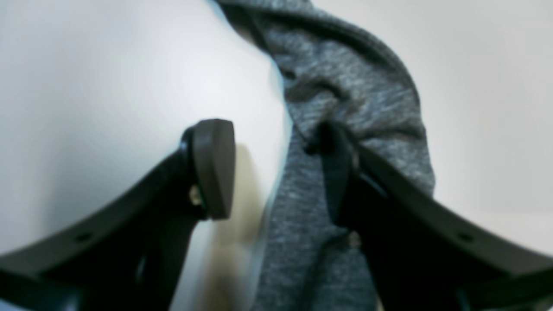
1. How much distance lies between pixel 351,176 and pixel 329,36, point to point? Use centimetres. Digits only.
7.2
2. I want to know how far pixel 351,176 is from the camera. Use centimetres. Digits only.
8.2
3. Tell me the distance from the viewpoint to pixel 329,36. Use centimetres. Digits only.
11.3
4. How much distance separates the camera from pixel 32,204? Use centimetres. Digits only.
11.1
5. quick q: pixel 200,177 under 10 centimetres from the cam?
yes
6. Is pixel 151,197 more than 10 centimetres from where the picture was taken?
no
